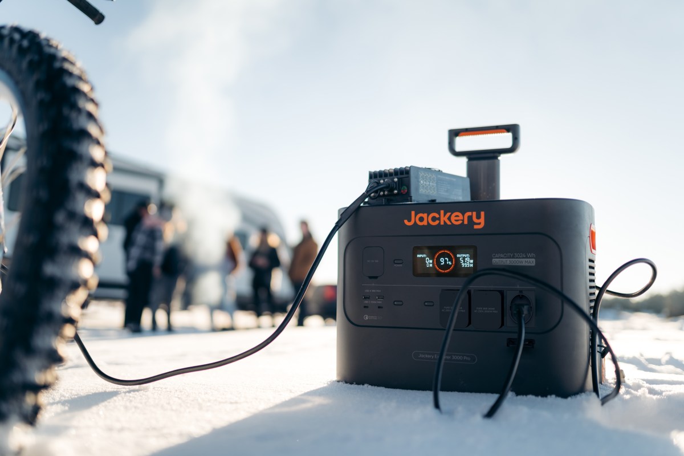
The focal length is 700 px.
The portable power station vs the spot at pixel (82, 187): is the first one farther from the camera?
Yes.

Range to the spot at pixel (540, 362)?
125 centimetres.

how far away is the black power cable at (265, 342) from the portable power station at (435, 267)
34 centimetres.

